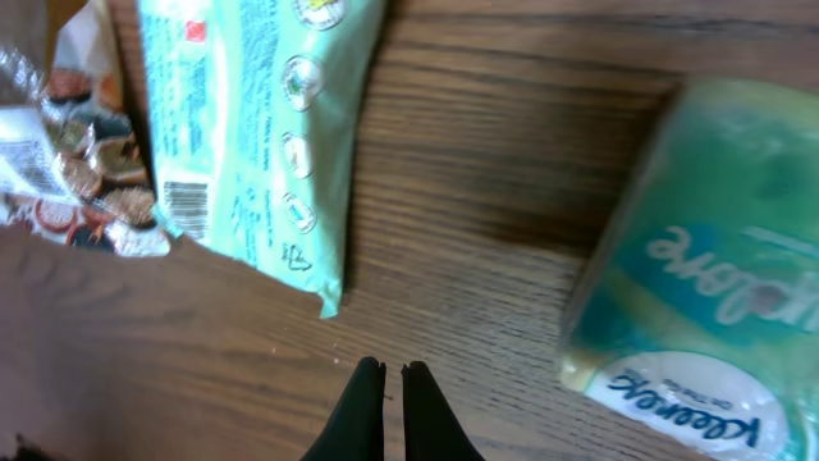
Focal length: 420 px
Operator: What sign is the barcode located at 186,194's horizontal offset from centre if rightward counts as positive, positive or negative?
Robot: negative
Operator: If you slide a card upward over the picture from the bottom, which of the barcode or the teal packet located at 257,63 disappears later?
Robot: the teal packet
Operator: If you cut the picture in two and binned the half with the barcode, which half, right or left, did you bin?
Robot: left
